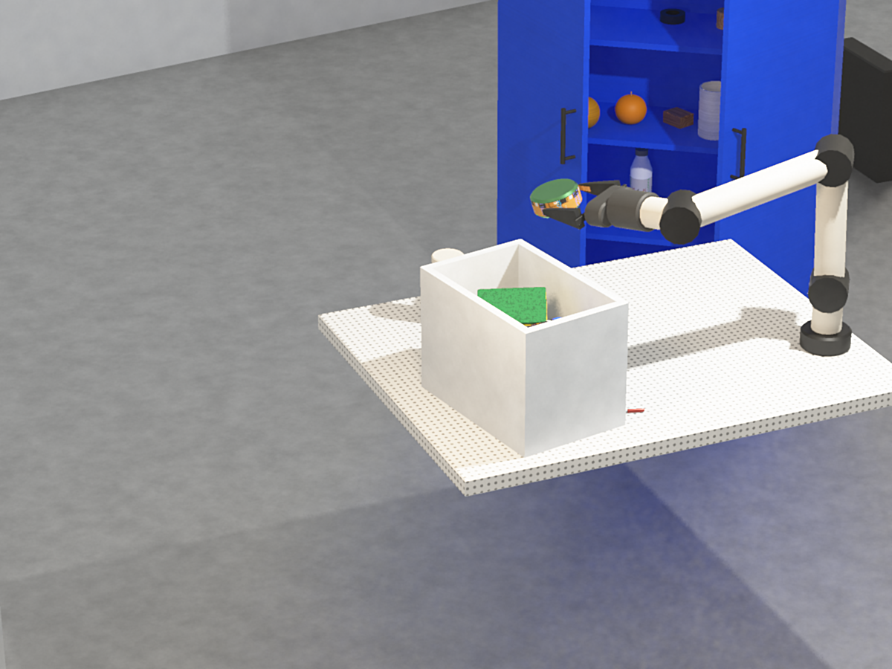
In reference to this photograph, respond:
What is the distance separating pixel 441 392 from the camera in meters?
4.37

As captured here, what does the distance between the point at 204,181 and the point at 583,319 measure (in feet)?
9.80

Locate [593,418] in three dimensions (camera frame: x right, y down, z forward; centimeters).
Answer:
(23.7, 13.4, 425.5)

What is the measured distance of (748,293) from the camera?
4753 millimetres

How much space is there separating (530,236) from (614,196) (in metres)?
1.58

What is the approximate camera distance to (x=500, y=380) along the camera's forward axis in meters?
4.21

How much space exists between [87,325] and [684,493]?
1.56 m

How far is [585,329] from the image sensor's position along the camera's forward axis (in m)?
4.17

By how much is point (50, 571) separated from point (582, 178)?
1.43 metres

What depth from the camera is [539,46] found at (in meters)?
5.75

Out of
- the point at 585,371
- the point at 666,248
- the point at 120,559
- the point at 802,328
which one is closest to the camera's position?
the point at 585,371

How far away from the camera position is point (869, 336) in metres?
6.14

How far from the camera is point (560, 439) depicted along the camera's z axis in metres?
4.23

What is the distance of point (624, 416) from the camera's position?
4.29 meters

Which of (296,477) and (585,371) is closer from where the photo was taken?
(585,371)

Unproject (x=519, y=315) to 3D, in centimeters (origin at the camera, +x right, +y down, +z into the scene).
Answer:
(12.0, -3.1, 428.3)

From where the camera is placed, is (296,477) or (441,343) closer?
(441,343)

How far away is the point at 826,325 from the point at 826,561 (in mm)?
863

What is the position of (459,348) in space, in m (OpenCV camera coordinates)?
(0.022, 0.022, 4.289)

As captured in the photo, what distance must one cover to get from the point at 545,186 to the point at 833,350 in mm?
566

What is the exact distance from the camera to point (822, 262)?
4466 millimetres

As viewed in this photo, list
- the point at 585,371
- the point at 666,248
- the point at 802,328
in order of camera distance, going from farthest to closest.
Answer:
the point at 666,248, the point at 802,328, the point at 585,371

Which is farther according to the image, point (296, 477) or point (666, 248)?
point (666, 248)
